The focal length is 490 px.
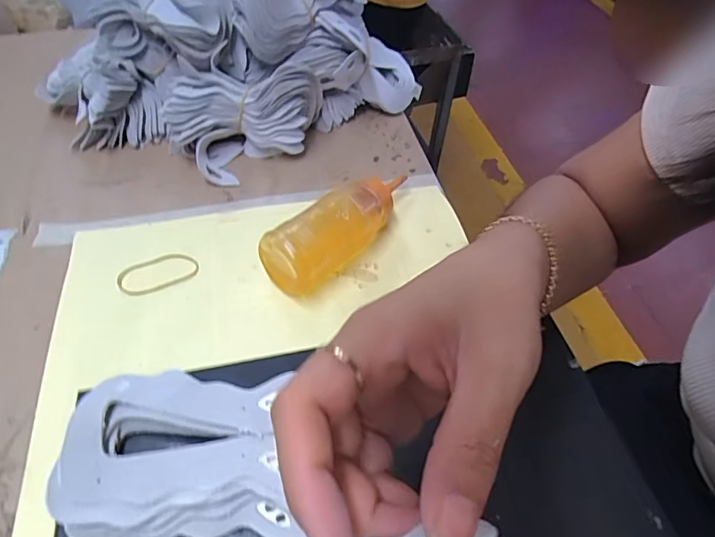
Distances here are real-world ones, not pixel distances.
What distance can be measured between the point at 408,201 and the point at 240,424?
0.798ft

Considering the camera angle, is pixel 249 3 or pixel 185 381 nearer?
pixel 185 381

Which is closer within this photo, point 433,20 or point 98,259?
point 98,259

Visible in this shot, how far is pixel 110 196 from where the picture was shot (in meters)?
0.423

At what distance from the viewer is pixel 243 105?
1.403 feet

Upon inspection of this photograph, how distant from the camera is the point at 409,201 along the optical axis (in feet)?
1.424

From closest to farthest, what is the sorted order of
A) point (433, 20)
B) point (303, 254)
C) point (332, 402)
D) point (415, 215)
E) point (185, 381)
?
point (332, 402)
point (185, 381)
point (303, 254)
point (415, 215)
point (433, 20)

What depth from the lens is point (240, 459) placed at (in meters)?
0.259

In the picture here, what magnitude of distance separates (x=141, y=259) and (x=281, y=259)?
4.74 inches

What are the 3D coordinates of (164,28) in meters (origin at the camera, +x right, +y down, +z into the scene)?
(-0.164, -0.203, 0.396)

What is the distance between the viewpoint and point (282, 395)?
153 mm

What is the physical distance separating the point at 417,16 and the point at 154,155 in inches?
31.97

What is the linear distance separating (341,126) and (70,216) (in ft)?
0.863

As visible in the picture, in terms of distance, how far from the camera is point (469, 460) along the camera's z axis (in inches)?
6.05

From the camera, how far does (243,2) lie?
404 mm

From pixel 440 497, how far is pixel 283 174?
1.141ft

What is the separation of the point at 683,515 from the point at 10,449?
1.392ft

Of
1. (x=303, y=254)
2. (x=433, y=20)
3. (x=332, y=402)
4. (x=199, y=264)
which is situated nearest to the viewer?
(x=332, y=402)

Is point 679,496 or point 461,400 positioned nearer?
point 461,400

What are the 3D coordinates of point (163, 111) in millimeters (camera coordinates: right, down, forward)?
(-173, -140, 422)

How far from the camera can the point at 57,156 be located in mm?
449

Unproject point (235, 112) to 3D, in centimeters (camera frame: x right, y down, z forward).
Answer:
(-11.0, -14.0, 42.9)

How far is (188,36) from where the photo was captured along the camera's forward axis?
0.402m
